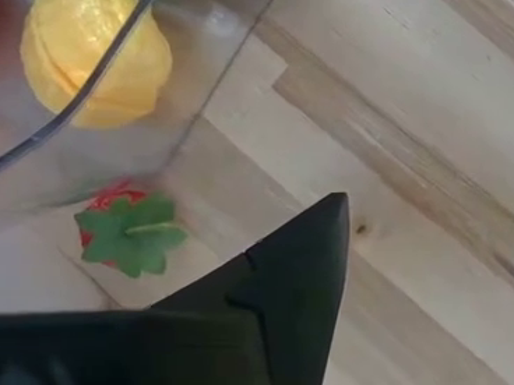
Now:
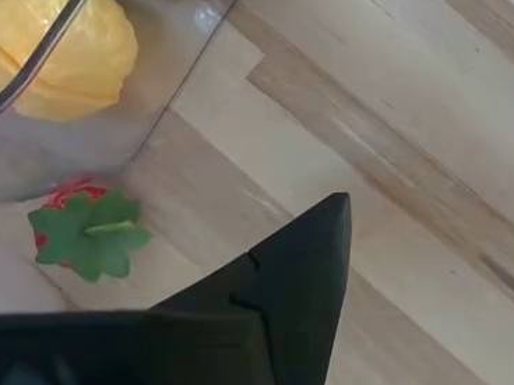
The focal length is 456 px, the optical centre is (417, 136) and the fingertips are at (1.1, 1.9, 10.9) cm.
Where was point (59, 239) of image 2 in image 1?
[102, 239]
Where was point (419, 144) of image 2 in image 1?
[433, 147]
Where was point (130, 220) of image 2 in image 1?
[167, 221]
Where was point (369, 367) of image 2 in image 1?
[387, 358]
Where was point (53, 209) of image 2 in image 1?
[97, 211]
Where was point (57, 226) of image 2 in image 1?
[101, 227]
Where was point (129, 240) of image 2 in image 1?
[165, 240]
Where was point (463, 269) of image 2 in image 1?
[478, 268]
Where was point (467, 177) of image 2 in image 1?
[478, 178]
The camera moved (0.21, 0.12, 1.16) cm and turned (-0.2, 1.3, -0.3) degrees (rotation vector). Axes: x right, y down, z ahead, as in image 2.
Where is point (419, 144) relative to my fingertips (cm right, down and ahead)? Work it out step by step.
Match in image 1: (433, 147)
Lens distortion: small
Without the rotation = (433, 147) rotated by (0.2, -1.3, 0.3) degrees = (423, 145)
Disparity in x = 423 − 419 = 4 px, too small to triangulate
Depth ≈ 19.6 cm
Right of the camera = (x − centre x) × depth / focal length = (419 − 417) × 19.6 / 456 = 0.1 cm
Down from the camera = (y − centre y) × depth / focal length = (144 − 136) × 19.6 / 456 = 0.3 cm
Offset = (right, down, depth) − fingertips = (0.1, 0.3, 19.6) − (1.1, 1.9, 10.9) = (-1.0, -1.6, 8.7) cm
Between the fingers? no
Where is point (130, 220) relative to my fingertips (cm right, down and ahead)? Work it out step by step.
Match in image 1: (167, 221)
Lens distortion: small
Without the rotation = (167, 221) rotated by (0.2, -1.3, 0.3) degrees = (153, 219)
Disparity in x = 153 − 130 = 23 px
Pixels from centre = 153 − 417 = -264 px
Depth = (focal length × move right − pixels from centre × move ahead) / disparity = (456 × 0.21 − (-264) × 1.16) / 23 = (95.76 − (-306.24)) / 23 = 402 / 23 = 17.5 cm
Right of the camera ≈ -11.2 cm
Down from the camera ≈ 3.2 cm
Offset = (right, down, depth) − fingertips = (-11.2, 3.2, 17.5) − (1.1, 1.9, 10.9) = (-12.3, 1.3, 6.6) cm
Between the fingers? no
